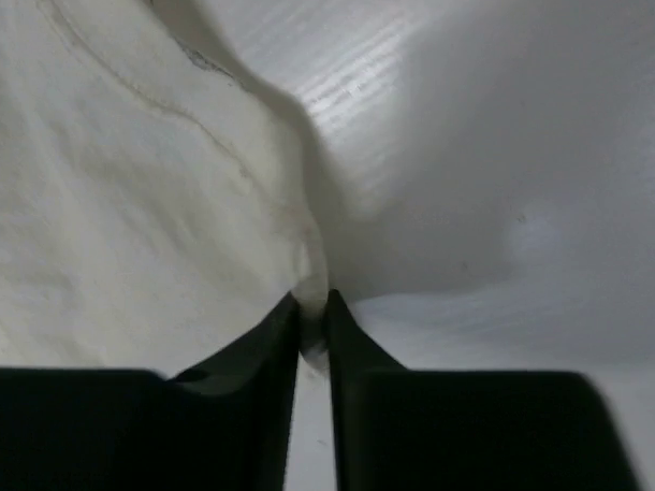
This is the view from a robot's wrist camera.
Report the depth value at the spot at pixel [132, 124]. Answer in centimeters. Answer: 13.3 centimeters
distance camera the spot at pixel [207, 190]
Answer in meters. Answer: 0.135 meters
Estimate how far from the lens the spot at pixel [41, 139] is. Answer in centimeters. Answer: 14.8 centimeters
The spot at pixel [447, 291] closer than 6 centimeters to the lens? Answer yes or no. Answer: no
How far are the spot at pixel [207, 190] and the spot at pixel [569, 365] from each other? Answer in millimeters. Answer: 128 millimeters
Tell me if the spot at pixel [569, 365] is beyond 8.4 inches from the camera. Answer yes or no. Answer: no
